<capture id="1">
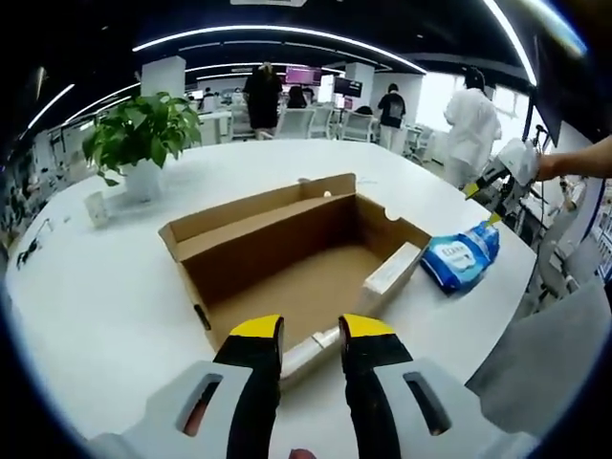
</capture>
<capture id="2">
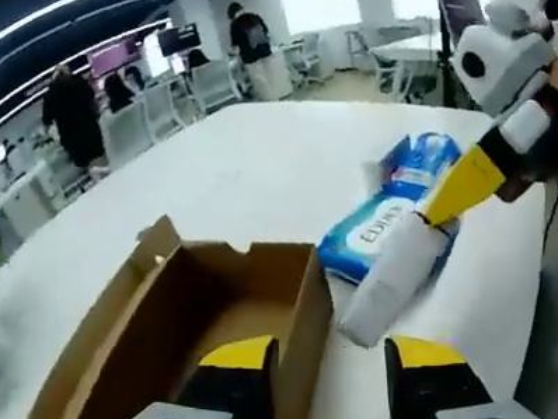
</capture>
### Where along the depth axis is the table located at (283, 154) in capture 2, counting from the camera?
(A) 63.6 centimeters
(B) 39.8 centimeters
(A) 63.6 centimeters

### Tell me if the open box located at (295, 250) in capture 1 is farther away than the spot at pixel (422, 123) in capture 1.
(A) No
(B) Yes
(A) No

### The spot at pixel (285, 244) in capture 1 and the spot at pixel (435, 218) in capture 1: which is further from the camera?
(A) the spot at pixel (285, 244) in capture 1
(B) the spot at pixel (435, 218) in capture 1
(B) the spot at pixel (435, 218) in capture 1

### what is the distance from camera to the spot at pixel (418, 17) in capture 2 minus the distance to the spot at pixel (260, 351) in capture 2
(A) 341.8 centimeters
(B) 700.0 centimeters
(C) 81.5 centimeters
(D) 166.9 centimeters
(A) 341.8 centimeters

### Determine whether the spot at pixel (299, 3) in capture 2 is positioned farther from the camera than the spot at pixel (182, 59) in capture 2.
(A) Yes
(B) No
(A) Yes

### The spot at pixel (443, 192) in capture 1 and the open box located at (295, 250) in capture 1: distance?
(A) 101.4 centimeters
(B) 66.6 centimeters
(B) 66.6 centimeters

